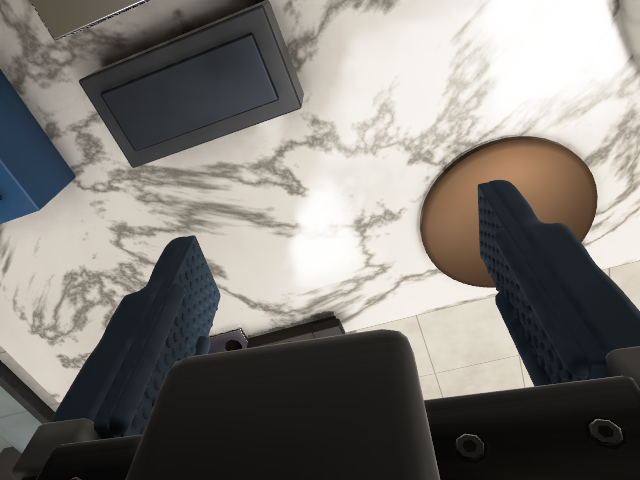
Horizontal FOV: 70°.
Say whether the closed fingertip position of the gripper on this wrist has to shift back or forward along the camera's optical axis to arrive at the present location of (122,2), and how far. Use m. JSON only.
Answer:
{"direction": "forward", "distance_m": 0.107}

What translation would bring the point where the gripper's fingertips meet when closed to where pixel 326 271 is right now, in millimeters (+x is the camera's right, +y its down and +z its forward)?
(0, 29, 285)

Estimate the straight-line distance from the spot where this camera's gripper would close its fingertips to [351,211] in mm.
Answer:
251

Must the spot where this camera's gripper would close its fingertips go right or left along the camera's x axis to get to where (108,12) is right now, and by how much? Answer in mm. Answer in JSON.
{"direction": "left", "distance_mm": 131}

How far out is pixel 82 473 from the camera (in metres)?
0.073

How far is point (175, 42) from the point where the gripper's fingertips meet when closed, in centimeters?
21.8

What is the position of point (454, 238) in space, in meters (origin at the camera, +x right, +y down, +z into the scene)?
(0.120, -0.001, 0.408)

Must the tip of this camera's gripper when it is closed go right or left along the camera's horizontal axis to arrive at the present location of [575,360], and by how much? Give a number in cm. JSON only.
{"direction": "right", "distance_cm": 4.1}

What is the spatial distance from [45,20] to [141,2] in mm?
60

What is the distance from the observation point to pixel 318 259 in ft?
1.430

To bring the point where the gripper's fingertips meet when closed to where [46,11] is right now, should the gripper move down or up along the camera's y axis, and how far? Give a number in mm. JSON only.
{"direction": "up", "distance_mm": 136}

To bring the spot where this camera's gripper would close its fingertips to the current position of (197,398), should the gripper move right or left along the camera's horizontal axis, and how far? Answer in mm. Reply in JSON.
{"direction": "left", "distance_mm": 20}

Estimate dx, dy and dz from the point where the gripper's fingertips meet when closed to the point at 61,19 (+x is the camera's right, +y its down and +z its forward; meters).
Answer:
(-0.160, -0.133, 0.113)

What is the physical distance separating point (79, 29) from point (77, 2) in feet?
0.049

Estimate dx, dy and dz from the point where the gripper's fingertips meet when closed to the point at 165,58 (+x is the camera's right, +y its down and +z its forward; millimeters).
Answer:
(-110, -123, 147)

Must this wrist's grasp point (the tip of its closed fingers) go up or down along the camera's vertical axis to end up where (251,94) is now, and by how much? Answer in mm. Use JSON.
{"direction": "up", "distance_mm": 101}

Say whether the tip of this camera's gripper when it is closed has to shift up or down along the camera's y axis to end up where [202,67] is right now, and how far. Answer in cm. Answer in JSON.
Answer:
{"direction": "up", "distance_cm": 11.6}

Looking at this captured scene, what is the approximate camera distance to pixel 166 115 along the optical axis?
0.321m

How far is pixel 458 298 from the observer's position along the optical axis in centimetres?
45.9

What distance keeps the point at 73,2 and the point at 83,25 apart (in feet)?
0.041
